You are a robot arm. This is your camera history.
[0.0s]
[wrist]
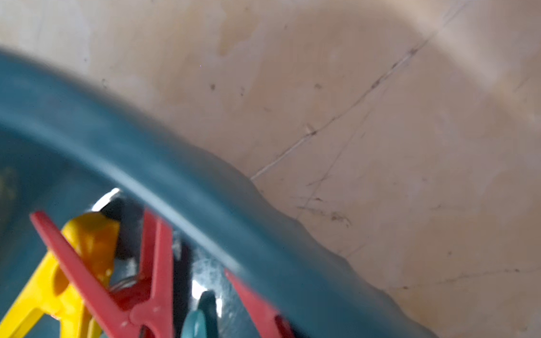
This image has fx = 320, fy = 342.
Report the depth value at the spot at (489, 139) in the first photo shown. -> Close to 0.090 metres.
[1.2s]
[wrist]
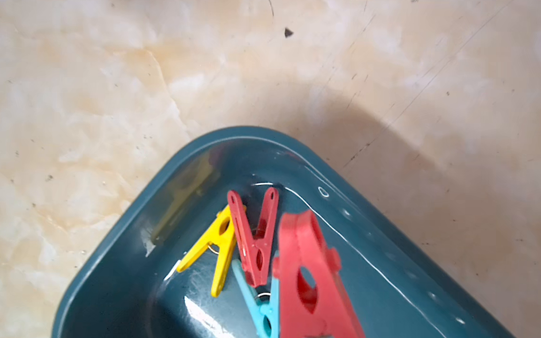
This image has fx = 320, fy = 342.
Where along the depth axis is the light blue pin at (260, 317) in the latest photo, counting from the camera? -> 0.187 metres.
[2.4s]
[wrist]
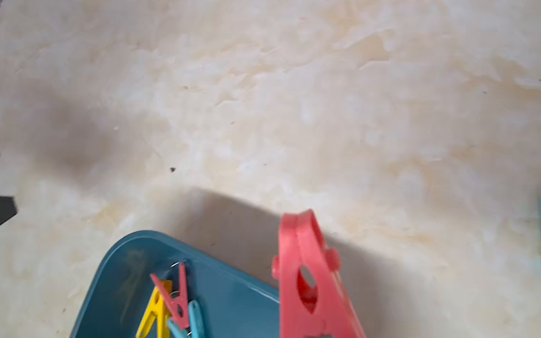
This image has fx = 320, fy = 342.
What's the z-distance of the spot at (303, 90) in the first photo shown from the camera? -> The camera is 0.094 metres from the spot at (303, 90) in the first photo shown.
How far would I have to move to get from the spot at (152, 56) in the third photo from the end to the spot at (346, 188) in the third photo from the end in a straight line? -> Roughly 0.066 metres in a straight line.
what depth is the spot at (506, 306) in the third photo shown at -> Approximately 0.214 metres.
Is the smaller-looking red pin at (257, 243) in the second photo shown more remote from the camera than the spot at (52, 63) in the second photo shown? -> no
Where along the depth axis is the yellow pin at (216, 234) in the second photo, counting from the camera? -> Roughly 0.201 metres from the viewpoint.
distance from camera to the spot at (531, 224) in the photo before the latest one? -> I'd estimate 0.182 metres.
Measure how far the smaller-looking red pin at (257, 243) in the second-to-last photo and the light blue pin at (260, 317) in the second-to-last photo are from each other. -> Just about 0.042 metres.
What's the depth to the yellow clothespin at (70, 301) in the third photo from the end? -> Maybe 0.088 metres.
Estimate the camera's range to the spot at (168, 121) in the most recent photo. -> Close to 0.373 metres.
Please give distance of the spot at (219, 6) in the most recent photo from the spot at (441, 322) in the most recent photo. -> The distance is about 0.375 metres.
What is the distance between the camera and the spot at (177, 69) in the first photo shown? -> 0.097 metres, roughly.
